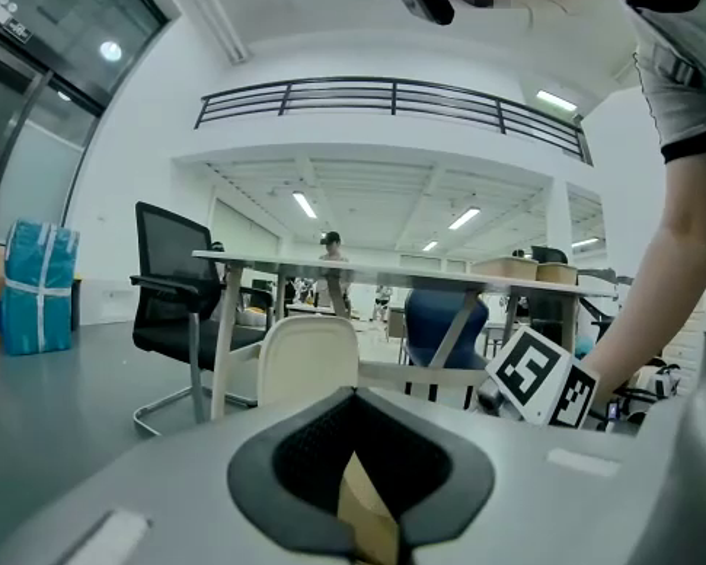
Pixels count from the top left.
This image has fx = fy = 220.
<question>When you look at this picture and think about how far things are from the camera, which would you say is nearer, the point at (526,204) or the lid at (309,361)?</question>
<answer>the lid at (309,361)</answer>
